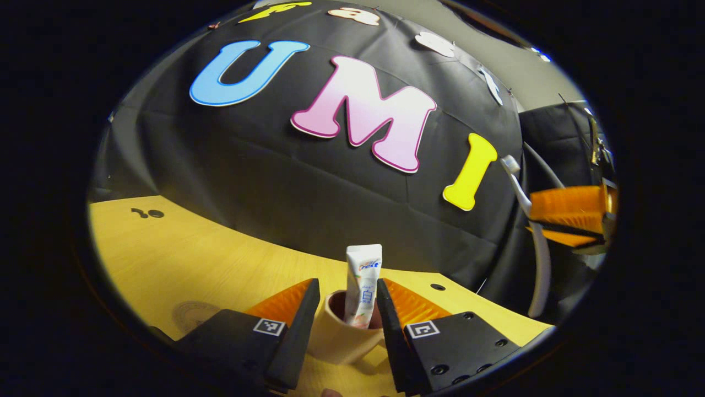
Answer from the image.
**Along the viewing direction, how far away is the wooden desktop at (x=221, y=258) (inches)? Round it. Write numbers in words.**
Eleven inches.

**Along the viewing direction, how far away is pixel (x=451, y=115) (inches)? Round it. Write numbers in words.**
Eighteen inches.

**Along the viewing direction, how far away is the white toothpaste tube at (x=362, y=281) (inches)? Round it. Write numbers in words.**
Five inches.

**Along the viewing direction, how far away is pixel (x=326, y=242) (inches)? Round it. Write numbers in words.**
Nineteen inches.

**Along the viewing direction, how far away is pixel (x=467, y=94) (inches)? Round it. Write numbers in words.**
Eighteen inches.

